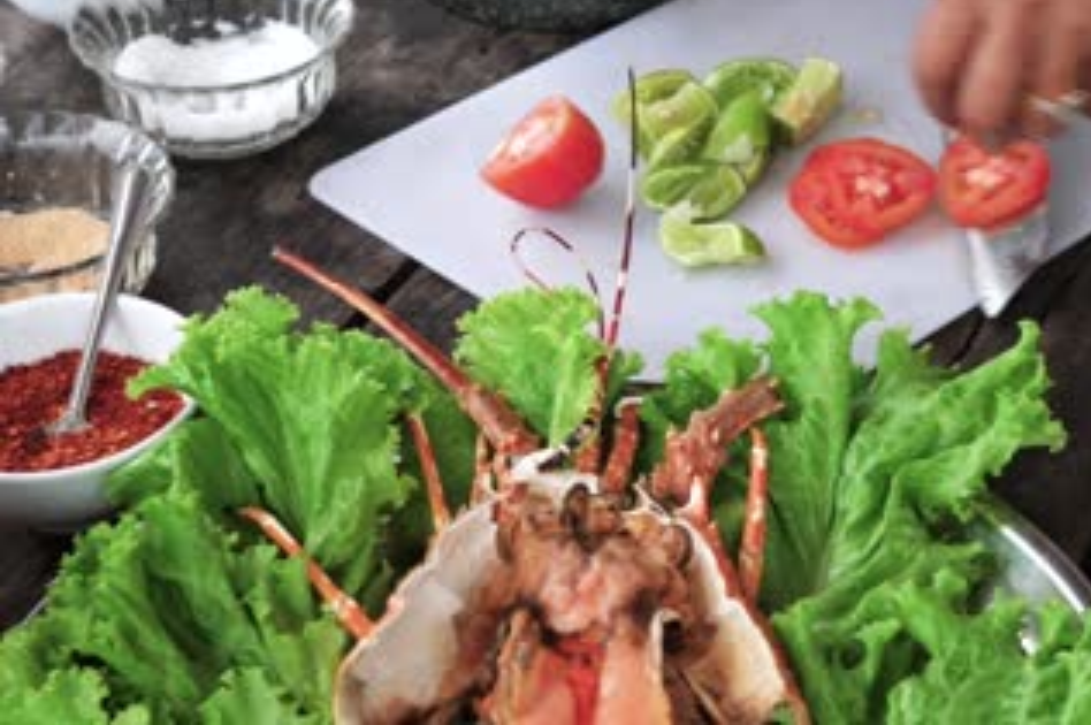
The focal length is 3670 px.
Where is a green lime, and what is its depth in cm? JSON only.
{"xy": [709, 243], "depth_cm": 148.5}
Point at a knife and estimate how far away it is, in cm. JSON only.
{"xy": [1020, 236], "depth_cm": 149.0}
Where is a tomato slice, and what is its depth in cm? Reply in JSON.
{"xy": [861, 191], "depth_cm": 149.9}
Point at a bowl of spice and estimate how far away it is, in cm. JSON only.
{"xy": [222, 53], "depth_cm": 156.1}
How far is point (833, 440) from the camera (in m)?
1.312
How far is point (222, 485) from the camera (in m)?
1.286
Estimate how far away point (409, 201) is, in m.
1.517
